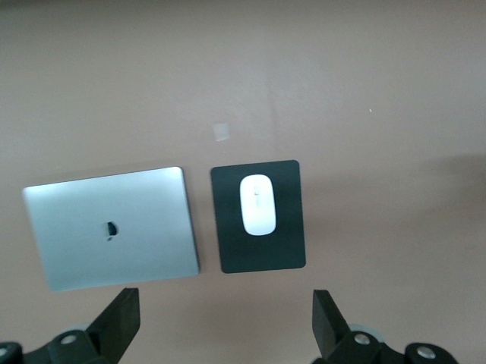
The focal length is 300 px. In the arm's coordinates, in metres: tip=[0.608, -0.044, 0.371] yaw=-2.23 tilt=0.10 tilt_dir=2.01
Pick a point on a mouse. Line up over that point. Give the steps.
Mouse: pixel (257, 200)
Where the gripper would land: (249, 181)
Error right in the picture: about 0.012 m
Error up in the picture: about -0.035 m
Picture right, in the arm's axes = (cos(yaw), sin(yaw)) = (cos(-2.23), sin(-2.23)) = (-0.612, -0.790)
Picture up, in the arm's axes = (-sin(yaw), cos(yaw)) = (0.790, -0.612)
Move = error right * picture right + error up * picture up = 0.012 * (-0.612, -0.790) + (-0.035) * (0.790, -0.612) = (-0.035, 0.012) m
Goal = tip + move = (0.608, -0.044) + (-0.035, 0.012) = (0.573, -0.032) m
Length of the move = sqrt((-0.035)^2 + 0.012^2) = 0.037 m
Lined up to begin with (within 0.02 m)? 0.037 >= 0.02, so no
